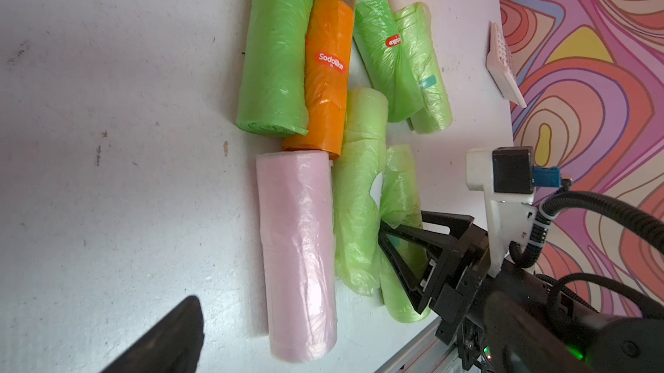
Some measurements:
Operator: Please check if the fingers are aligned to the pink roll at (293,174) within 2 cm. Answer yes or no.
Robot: No.
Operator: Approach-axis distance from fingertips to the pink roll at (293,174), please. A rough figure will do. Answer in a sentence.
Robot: It's 10 cm.
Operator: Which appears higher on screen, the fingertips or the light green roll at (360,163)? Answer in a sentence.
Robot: The light green roll at (360,163) is higher in the picture.
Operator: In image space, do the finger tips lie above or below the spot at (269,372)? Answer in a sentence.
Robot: The finger tips appear above the spot at (269,372) in the photo.
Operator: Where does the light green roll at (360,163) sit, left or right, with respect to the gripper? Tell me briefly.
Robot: Right.
